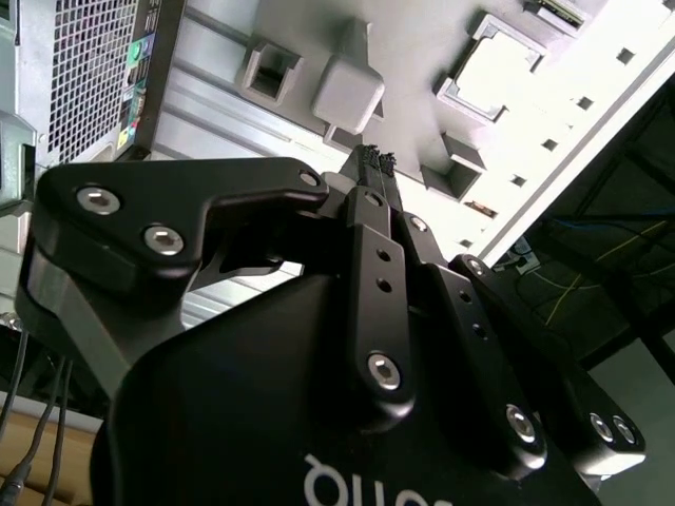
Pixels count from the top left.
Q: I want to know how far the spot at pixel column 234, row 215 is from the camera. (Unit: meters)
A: 0.098
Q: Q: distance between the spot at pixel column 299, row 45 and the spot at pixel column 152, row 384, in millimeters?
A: 309
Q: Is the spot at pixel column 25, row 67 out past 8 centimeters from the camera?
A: Yes.
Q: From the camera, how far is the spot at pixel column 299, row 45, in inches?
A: 12.3
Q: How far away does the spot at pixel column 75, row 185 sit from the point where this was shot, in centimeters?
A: 7.5
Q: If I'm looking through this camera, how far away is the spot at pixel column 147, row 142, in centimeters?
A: 35.1
